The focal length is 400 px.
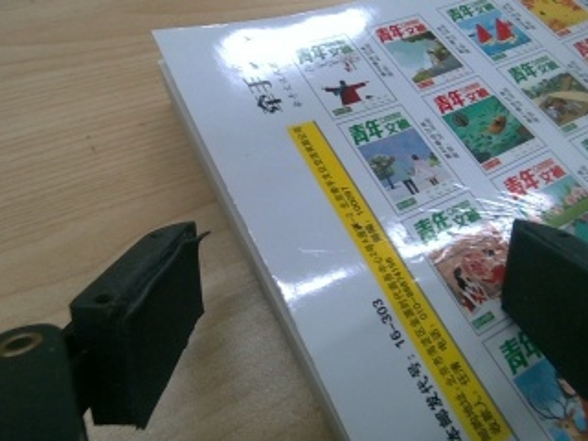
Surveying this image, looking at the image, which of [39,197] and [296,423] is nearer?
[296,423]

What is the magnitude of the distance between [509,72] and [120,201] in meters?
0.14

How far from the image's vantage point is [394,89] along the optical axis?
5.17 inches

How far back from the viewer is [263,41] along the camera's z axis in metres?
0.14

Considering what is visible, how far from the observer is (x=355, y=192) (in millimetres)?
110

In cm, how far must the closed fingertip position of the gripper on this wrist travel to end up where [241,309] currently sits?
3.4

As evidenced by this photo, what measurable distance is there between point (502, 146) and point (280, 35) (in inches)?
3.24

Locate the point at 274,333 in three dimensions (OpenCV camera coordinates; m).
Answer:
(-0.005, 0.032, 0.113)

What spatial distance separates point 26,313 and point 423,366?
108 millimetres

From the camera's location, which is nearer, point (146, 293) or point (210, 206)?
point (146, 293)

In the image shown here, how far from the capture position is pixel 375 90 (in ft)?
0.43

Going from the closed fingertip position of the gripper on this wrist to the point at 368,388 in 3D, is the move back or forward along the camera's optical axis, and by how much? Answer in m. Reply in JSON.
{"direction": "back", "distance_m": 0.026}

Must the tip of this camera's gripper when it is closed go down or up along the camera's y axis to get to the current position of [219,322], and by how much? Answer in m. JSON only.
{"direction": "down", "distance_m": 0.021}

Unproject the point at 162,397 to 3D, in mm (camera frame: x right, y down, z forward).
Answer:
(-34, 46, 105)

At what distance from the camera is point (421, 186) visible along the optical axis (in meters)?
0.11

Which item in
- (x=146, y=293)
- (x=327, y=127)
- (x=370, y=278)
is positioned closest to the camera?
(x=146, y=293)

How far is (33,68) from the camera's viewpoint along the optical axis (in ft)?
0.52

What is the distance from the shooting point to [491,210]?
0.11 meters

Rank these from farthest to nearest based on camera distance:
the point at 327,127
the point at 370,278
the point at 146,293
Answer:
the point at 327,127 > the point at 370,278 > the point at 146,293

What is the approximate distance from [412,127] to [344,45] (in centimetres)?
4.1

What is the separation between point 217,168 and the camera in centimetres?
10.8

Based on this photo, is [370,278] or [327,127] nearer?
[370,278]

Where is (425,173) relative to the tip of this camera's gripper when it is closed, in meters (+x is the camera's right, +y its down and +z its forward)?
(0.025, -0.021, 0.003)

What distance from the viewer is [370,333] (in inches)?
3.64

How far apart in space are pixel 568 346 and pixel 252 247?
0.07 metres

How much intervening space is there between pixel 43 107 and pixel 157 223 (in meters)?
0.07

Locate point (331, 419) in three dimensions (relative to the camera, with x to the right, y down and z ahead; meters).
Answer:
(0.009, 0.047, 0.093)
